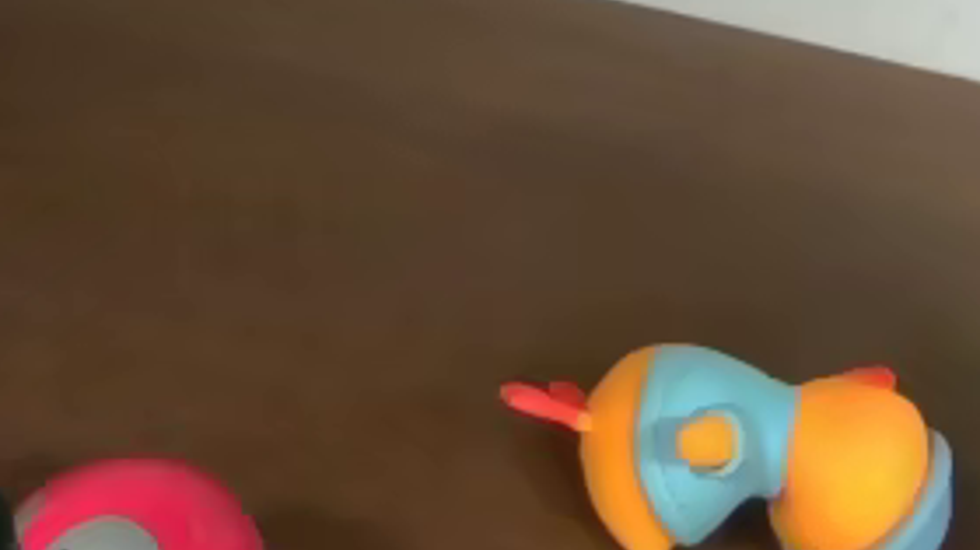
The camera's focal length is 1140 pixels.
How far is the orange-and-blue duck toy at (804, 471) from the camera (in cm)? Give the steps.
Physical size ≈ 9.6 cm
Opposite edges: (583, 445), (948, 488)
Size in the image = sqrt((948 - 583)^2 + (488 - 445)^2) = 368 px
Distance = focal length * physical size / size in the image = 1140 * 9.6 / 368 = 29.7 cm
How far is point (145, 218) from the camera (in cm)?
39.3
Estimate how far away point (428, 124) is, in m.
0.479
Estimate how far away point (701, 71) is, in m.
0.569
